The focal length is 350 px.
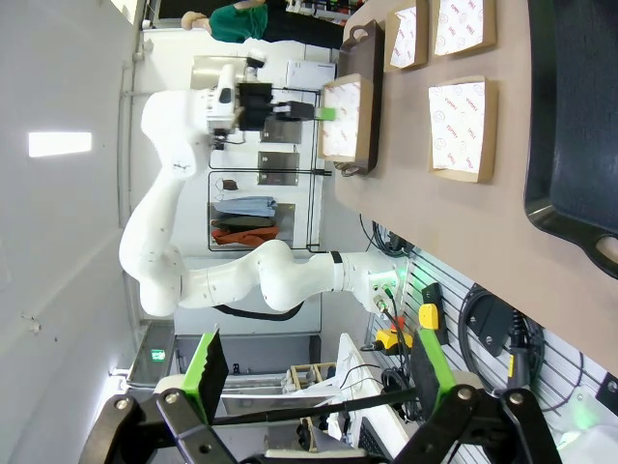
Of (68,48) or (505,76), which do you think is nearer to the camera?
(505,76)

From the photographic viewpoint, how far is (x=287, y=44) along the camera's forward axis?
12.913 feet

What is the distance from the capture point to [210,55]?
3799 millimetres

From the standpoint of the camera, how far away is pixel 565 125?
286 millimetres

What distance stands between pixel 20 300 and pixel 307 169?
3562 mm

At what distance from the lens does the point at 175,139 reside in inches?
22.65

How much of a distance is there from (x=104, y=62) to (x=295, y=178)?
270.0cm

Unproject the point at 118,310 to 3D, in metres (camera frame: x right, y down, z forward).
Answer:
(-2.203, 0.796, 3.479)

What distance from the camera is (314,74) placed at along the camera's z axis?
4.050 m

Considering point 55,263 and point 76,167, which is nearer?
point 55,263

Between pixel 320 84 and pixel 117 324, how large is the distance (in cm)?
372.9

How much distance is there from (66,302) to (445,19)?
9.556 ft

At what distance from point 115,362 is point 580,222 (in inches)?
157.98

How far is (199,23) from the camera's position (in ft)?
7.986

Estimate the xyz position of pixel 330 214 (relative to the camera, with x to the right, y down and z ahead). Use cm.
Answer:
(20.2, -30.9, 416.3)

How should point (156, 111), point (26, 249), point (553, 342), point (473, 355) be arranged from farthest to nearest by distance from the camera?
point (26, 249)
point (473, 355)
point (156, 111)
point (553, 342)

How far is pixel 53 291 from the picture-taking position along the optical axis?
6.739ft

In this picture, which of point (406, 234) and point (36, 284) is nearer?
point (406, 234)

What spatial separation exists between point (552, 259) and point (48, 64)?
9.325 feet

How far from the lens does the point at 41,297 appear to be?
6.111 ft

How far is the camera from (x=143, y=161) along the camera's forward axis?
3903mm

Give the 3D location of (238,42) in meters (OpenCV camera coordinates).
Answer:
(-0.660, -1.723, 2.673)

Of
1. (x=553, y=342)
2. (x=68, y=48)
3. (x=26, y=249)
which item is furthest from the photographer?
(x=68, y=48)
